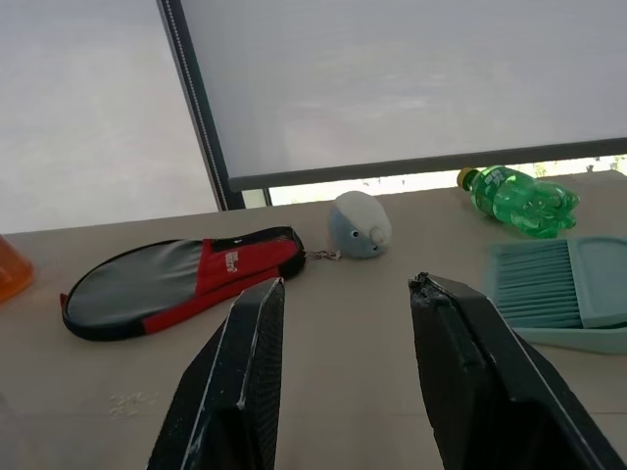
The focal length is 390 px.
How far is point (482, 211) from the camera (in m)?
0.472
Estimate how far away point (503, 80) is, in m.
0.637
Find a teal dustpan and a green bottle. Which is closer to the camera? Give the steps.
Teal dustpan: at (558, 291), depth ~ 31.7 cm
Green bottle: at (536, 206), depth ~ 40.8 cm
Comparison: 31.7 < 40.8
Closer to the camera: teal dustpan
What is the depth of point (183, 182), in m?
0.847
